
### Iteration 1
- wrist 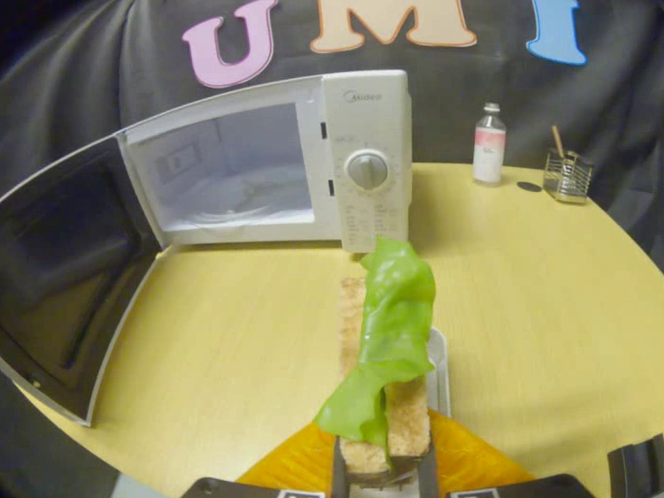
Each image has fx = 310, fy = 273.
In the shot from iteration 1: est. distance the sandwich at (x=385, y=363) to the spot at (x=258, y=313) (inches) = 10.0
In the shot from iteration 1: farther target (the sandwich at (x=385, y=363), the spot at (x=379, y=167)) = spot at (x=379, y=167)

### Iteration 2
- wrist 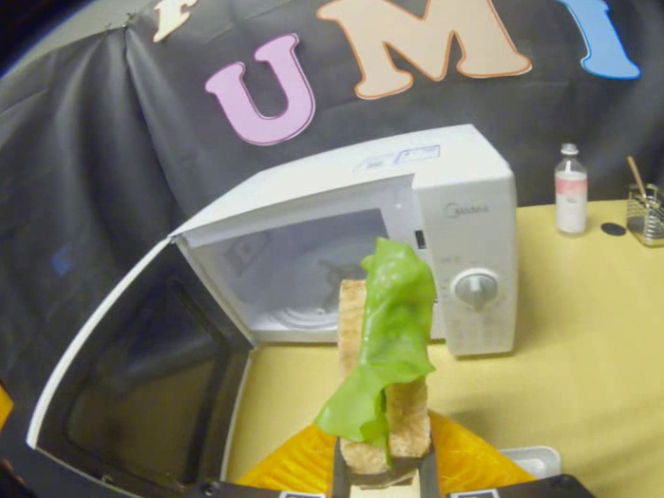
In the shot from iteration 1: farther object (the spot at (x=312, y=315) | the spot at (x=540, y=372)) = spot at (x=312, y=315)
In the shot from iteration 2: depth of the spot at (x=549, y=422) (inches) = 7.9
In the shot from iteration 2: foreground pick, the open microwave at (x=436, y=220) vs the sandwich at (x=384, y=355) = sandwich
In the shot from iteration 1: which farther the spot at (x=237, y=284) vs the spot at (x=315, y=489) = spot at (x=237, y=284)
